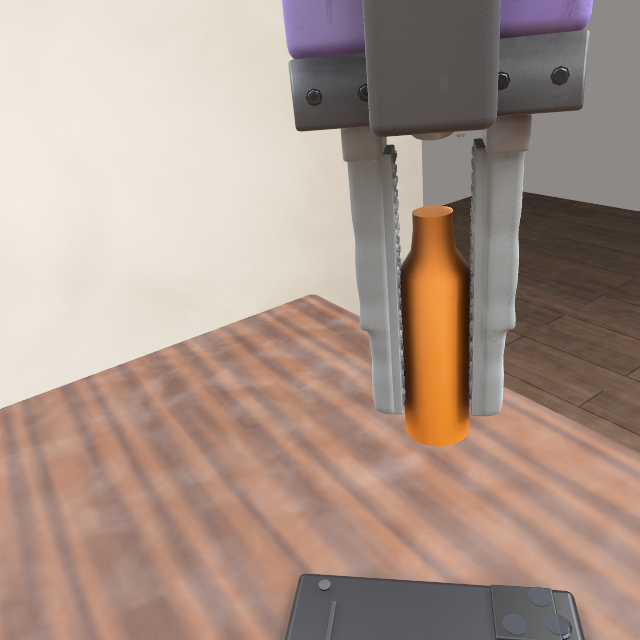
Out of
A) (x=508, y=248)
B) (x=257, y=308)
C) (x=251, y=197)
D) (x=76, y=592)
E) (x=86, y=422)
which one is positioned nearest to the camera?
(x=508, y=248)

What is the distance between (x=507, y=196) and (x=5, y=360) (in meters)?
1.42

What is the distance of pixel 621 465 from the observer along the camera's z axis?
0.41m

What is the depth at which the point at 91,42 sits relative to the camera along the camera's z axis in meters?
1.26

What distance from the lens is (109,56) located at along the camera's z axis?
128.4cm

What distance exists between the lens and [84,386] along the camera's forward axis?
1.945ft

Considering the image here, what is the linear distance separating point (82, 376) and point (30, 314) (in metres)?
0.21

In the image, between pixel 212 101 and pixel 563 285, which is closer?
pixel 212 101

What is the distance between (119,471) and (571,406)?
5.033 ft

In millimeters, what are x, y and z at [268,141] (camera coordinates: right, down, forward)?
(-137, -476, 1566)

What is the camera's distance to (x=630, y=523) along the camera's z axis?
14.52 inches

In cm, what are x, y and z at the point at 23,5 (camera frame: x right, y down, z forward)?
(-59.0, -62.6, 116.8)

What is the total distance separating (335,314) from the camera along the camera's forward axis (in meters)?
0.68

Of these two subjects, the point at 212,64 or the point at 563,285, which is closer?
the point at 212,64

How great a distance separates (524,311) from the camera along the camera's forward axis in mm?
2276

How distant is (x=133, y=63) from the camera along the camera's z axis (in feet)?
4.32

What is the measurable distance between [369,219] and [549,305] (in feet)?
7.49

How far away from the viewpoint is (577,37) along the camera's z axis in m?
0.15

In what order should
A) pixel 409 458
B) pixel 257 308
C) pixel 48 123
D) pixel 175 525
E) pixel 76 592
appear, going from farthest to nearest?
pixel 257 308 → pixel 48 123 → pixel 409 458 → pixel 175 525 → pixel 76 592

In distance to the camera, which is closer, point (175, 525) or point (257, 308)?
point (175, 525)

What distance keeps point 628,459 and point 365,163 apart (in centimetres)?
34.6

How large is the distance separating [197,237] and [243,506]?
1.20 meters

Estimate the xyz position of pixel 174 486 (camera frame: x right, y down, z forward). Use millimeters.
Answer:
(-110, 126, 443)
